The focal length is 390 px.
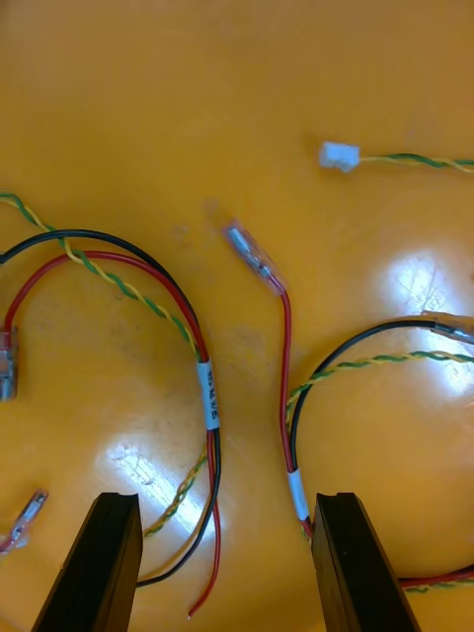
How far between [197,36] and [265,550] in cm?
16.8

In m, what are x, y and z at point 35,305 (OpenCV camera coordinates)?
(-0.055, -0.003, 0.110)

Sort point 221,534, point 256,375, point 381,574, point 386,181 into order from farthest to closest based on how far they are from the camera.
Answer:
point 221,534, point 256,375, point 386,181, point 381,574

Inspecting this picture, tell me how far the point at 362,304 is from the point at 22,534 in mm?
139

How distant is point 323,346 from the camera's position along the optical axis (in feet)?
0.381

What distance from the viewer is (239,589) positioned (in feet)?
0.521

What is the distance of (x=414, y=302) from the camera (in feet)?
0.365

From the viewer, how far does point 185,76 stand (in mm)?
89

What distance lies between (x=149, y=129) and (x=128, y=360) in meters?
0.064

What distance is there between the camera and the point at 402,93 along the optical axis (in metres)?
0.091

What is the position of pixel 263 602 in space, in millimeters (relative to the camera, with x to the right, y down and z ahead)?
(15, 121, 163)

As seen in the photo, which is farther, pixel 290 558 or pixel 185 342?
pixel 290 558

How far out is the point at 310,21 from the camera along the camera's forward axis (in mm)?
86

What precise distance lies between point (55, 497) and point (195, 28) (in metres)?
0.149

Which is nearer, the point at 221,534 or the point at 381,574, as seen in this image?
the point at 381,574

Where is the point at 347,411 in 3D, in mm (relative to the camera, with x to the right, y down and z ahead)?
(38, 31, 125)

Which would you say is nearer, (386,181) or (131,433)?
(386,181)

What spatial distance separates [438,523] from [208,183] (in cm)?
14.9

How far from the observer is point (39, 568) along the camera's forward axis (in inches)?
5.97

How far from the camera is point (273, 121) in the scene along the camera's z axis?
93 mm

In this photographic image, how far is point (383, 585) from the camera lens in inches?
2.99

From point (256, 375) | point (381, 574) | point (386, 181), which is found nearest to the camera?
point (381, 574)

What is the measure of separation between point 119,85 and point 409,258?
0.281 ft
